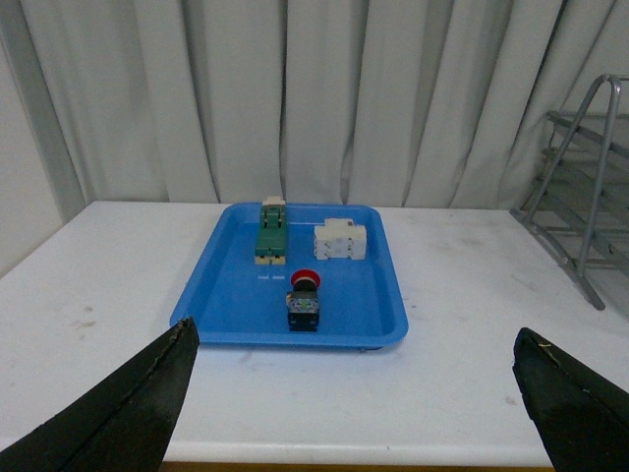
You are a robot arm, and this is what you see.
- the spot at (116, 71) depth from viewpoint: 25.0 inches
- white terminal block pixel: (340, 240)
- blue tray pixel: (231, 275)
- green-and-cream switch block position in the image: (270, 236)
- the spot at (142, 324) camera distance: 18.5 inches
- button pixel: (302, 301)
